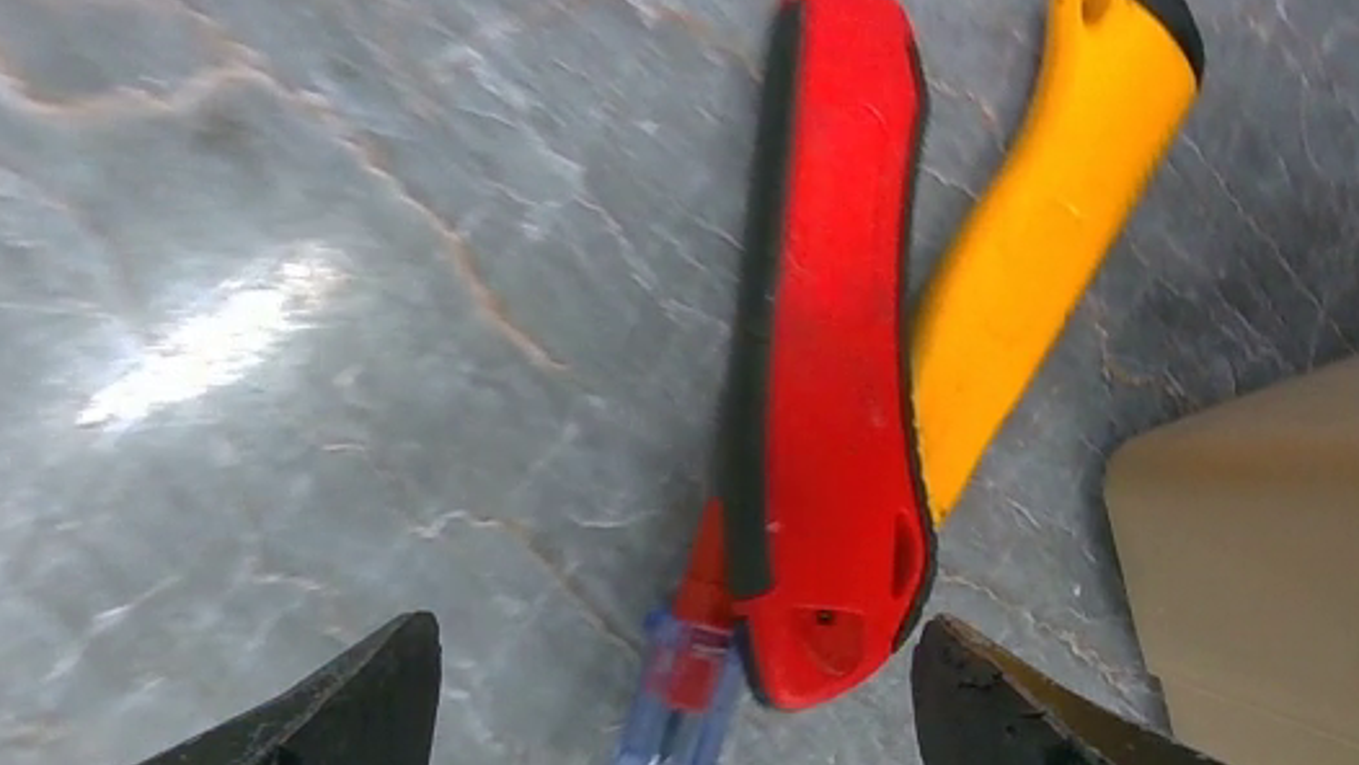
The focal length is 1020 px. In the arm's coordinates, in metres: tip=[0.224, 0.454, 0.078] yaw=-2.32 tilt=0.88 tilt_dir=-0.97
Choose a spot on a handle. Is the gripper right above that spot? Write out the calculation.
Handle: at (1120, 76)
Going straight down, the gripper lands at: (598, 598)
Error right in the image: about 0.104 m
Error up in the image: about 0.105 m
Image right, in the arm's axes = (cos(yaw), sin(yaw)) = (cos(-2.32), sin(-2.32)) = (-0.681, -0.732)
Image up, in the arm's axes = (-sin(yaw), cos(yaw)) = (0.732, -0.681)
Move = error right * image right + error up * image up = 0.104 * (-0.681, -0.732) + 0.105 * (0.732, -0.681) = (0.006, -0.148) m
Target = tip + move = (0.224, 0.454) + (0.006, -0.148) = (0.230, 0.306) m
Distance to move = sqrt(0.006^2 + (-0.148)^2) = 0.148 m
Lined up (within 0.02 m)? 0.148 >= 0.02, so no
